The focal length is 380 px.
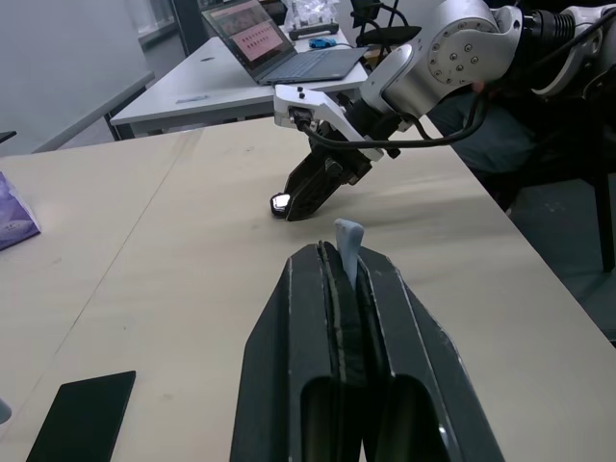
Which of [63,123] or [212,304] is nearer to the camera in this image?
[212,304]

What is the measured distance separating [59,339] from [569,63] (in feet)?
1.530

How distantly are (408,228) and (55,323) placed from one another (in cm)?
32.9

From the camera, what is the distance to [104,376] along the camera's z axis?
10.74 inches

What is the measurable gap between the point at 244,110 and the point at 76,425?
81.5 centimetres

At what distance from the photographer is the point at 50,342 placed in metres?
0.311

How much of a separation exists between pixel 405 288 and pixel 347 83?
2.944ft

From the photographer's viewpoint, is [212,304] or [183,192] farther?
[183,192]

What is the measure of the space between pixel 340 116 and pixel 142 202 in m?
0.296

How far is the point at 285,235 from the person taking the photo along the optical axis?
381mm

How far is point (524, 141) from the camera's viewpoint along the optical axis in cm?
100.6

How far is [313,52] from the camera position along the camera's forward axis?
1.144 meters

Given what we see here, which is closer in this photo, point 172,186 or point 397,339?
point 397,339

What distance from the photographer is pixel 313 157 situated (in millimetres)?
370

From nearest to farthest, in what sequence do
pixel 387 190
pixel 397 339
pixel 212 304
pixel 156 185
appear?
pixel 397 339
pixel 212 304
pixel 387 190
pixel 156 185

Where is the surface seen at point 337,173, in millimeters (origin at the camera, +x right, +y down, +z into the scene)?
(29, -53, 357)

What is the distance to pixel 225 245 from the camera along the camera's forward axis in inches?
15.13

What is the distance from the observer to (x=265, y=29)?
3.588 ft

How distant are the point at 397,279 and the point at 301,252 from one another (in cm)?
2.2

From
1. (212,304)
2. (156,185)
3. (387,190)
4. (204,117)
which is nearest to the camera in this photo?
(212,304)

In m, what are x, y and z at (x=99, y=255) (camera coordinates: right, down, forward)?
(-0.224, 0.027, 0.407)

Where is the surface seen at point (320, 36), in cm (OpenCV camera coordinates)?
(5.5, -74.2, 143.6)

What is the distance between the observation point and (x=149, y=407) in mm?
248
